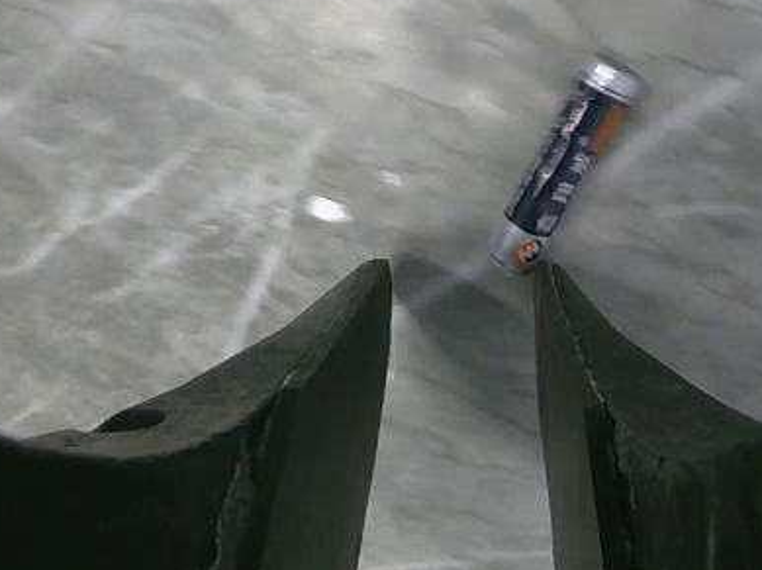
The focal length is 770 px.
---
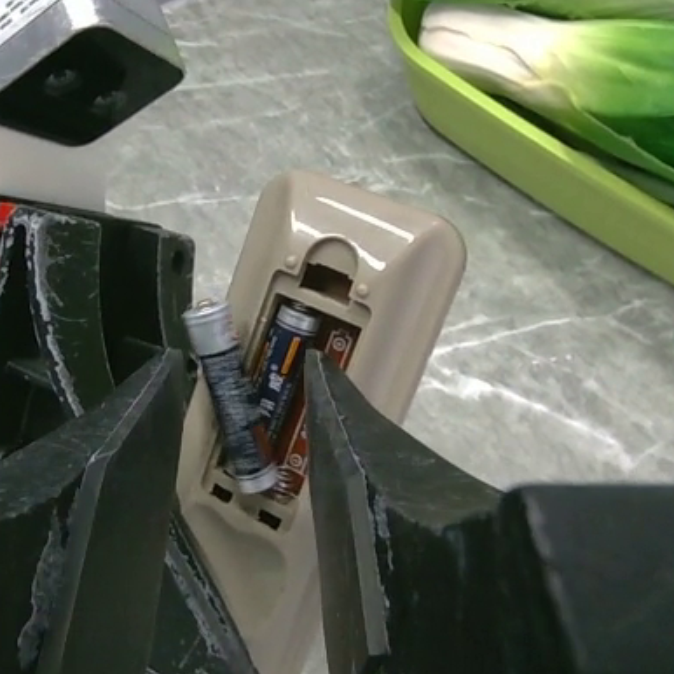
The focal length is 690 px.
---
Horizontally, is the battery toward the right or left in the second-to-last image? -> right
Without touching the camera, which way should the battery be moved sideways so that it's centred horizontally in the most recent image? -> right
